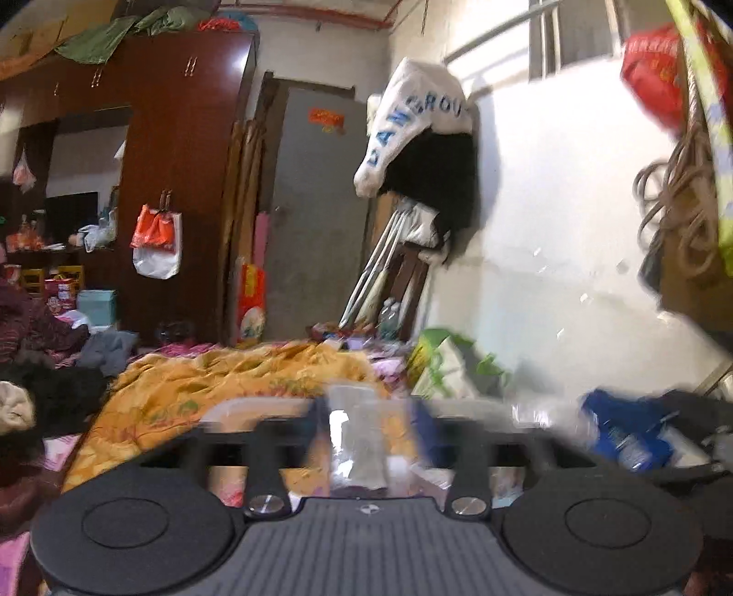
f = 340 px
The point at <380, 112> sits 1.02 meters from the camera.
The point at <351, 104> sits 2.24 meters from the camera.
The point at <261, 290> sits 2.40 meters from the camera.
The point at <314, 231> sits 2.51 meters from the camera.
The point at <386, 238> sits 1.82 meters from the camera.
